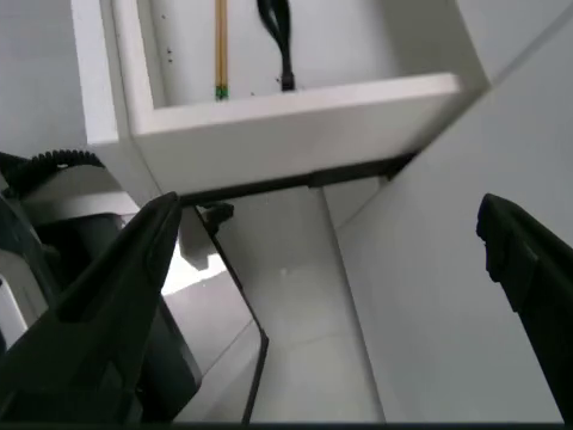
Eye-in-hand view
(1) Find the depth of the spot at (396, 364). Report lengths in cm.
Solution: 50.0 cm
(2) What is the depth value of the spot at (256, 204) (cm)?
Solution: 76.7 cm
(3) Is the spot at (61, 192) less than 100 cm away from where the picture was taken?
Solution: yes
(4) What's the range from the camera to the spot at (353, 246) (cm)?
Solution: 57.1 cm
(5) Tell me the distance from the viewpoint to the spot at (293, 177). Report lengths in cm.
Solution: 42.8 cm
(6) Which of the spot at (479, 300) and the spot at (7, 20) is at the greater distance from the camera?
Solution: the spot at (7, 20)
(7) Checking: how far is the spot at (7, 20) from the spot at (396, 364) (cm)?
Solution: 104.1 cm
